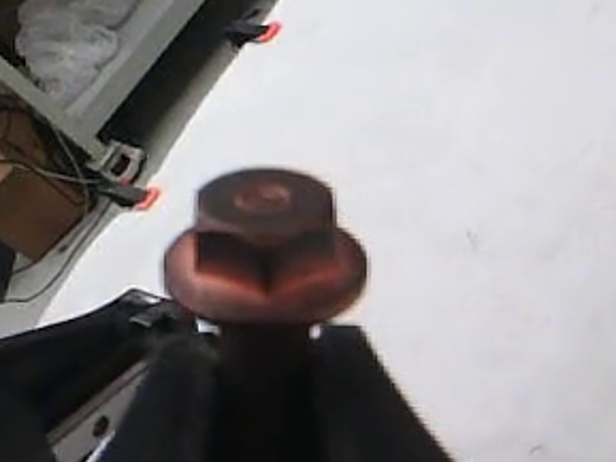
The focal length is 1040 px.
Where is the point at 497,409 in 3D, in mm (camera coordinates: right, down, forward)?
(77, 72, 445)

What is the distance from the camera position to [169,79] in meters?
2.487

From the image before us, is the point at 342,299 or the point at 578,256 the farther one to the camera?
the point at 578,256

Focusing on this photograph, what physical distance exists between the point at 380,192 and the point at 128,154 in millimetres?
1831

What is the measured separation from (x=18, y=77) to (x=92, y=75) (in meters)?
0.204

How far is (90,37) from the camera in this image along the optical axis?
2.357m

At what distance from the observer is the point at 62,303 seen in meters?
0.727

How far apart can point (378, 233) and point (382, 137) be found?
77 mm

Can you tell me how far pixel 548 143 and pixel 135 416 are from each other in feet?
1.458

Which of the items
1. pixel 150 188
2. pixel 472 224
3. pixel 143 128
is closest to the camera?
pixel 472 224

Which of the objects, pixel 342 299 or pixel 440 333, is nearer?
pixel 342 299

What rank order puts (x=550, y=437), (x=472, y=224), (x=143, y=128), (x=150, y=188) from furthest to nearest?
(x=143, y=128) > (x=150, y=188) > (x=472, y=224) > (x=550, y=437)

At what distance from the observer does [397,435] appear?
96mm

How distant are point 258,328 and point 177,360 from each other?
0.017 m

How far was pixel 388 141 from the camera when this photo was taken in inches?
23.83

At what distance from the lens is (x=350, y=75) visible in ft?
2.219

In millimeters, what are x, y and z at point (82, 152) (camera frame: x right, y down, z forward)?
(-509, -176, 2329)

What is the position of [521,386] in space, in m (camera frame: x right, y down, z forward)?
(0.087, 0.063, 0.444)

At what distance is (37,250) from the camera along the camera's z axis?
2.319 metres

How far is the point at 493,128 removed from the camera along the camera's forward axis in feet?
1.815

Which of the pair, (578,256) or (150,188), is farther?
(150,188)

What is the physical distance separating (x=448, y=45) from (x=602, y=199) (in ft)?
0.605

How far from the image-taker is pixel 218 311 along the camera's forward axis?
0.099 meters
